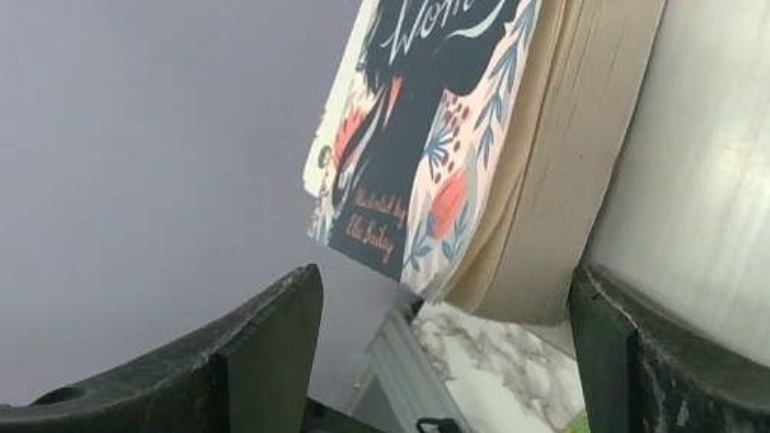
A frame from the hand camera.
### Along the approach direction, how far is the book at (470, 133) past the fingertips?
27 mm.

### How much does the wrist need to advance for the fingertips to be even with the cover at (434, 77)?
60 mm.

